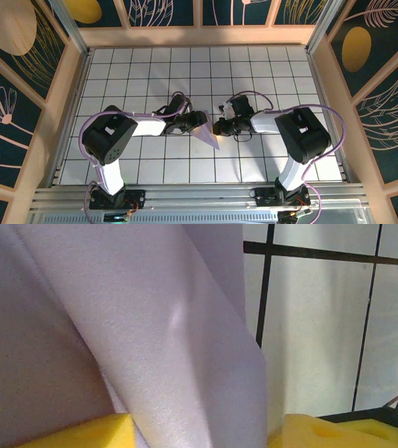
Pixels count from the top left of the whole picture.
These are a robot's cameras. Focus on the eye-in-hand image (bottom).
the lavender paper located at column 139, row 305 lateral side:
Left.
camera depth of the lavender paper located at column 139, row 305:
88 mm.
